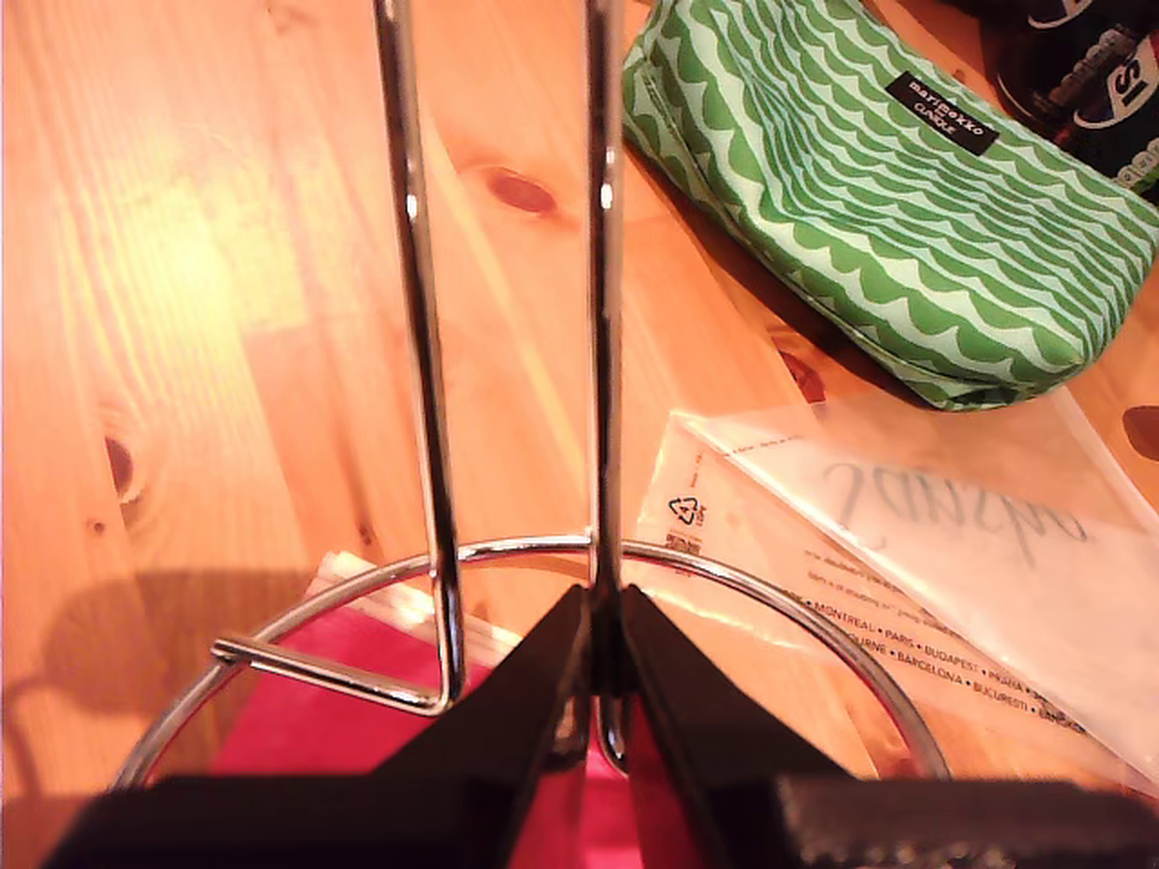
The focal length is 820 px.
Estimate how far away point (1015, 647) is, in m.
0.283
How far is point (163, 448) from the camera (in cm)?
24.6
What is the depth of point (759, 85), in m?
0.326
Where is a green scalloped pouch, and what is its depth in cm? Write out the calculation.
Location: (870, 201)
Opposite edges: (642, 30), (1105, 348)
Size in the image = sqrt((1105 - 642)^2 + (348 - 30)^2) = 562 px
Actual size ≈ 21.1 cm
Distance from the camera = focal length * actual size / size in the image = 820 * 21.1 / 562 = 30.8 cm
